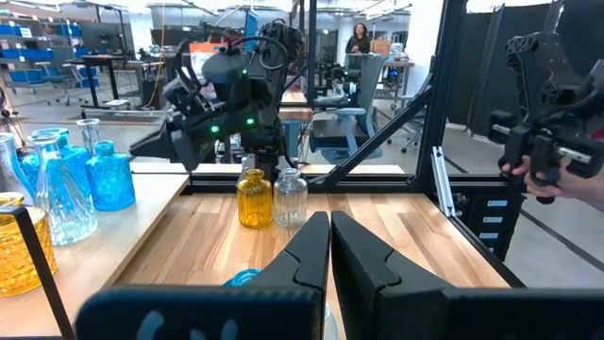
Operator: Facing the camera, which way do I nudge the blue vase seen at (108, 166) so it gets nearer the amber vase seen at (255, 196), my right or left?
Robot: left
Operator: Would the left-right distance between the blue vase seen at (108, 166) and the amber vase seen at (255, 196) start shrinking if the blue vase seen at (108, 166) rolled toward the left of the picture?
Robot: no
